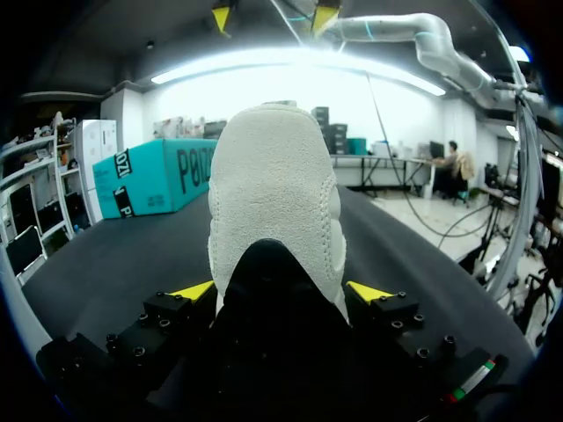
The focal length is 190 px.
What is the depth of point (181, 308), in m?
0.063
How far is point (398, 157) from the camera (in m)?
2.745
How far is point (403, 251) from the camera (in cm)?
17.0
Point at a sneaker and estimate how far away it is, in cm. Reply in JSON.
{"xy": [274, 185], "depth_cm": 7.2}
